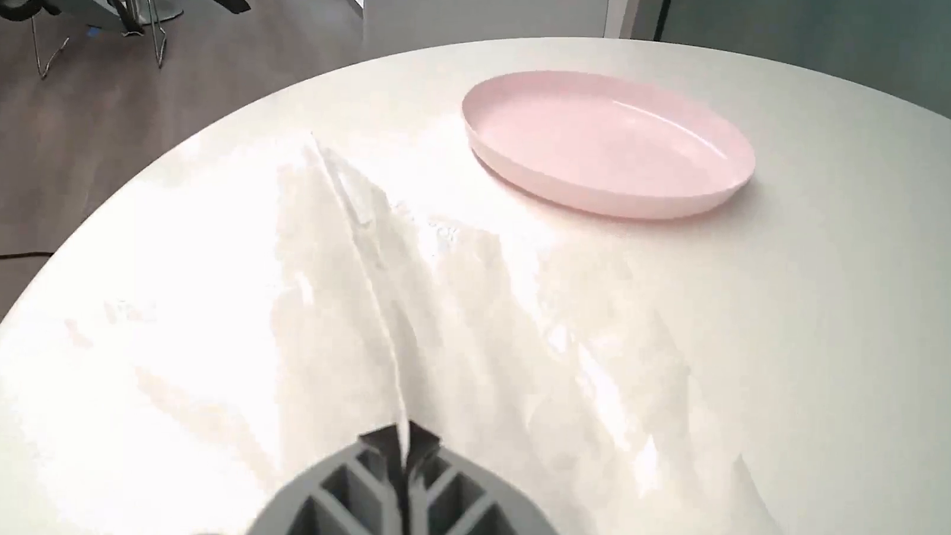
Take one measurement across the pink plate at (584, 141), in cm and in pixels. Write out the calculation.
Real size: about 18.0 cm
Edges: (463, 114), (750, 176)
Apparent size = sqrt((750 - 463)^2 + (176 - 114)^2) = 294 px
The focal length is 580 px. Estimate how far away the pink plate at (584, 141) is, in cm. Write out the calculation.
Distance = focal length * real size / apparent size = 580 * 18.0 / 294 = 35.5 cm
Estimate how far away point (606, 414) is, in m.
0.19
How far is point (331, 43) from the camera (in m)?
3.02
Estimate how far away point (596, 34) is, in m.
1.05
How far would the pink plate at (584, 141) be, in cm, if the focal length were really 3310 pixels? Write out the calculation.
Distance = focal length * real size / apparent size = 3310 * 18.0 / 294 = 202.7 cm
